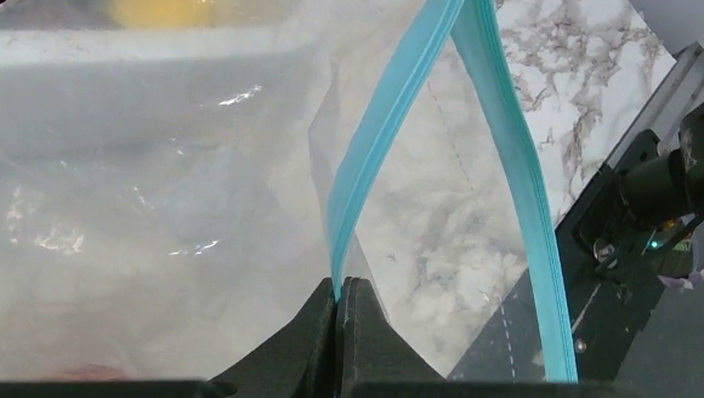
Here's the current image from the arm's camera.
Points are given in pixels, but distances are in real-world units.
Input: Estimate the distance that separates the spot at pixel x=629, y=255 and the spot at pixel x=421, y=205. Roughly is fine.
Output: Around 23 cm, point to point.
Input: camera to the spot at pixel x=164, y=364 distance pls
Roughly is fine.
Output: About 31 cm.
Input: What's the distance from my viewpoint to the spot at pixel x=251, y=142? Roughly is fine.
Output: It's about 37 cm away.
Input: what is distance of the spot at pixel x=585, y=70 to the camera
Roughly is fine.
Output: Roughly 58 cm from the viewpoint.
